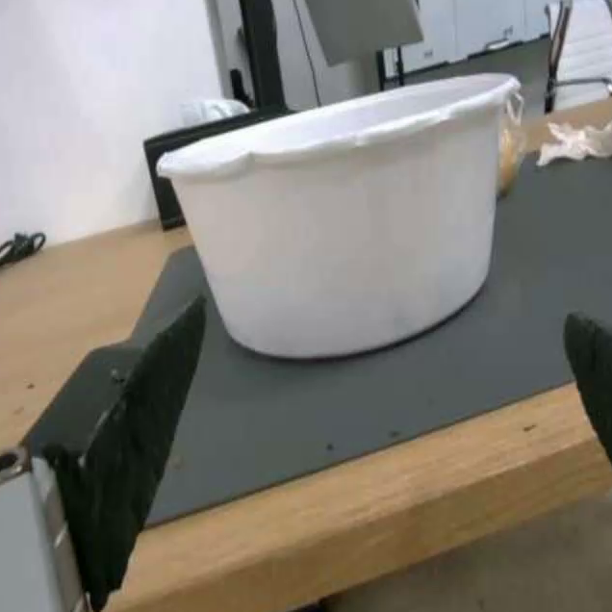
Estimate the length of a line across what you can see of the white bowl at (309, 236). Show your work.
Real size ~ 17.3 cm
Edge pixels: (203, 263), (494, 191)
Apparent size = sqrt((494 - 203)**2 + (263 - 191)**2) = 300 px
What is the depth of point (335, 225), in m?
0.23
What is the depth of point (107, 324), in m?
0.40
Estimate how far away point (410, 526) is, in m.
0.19
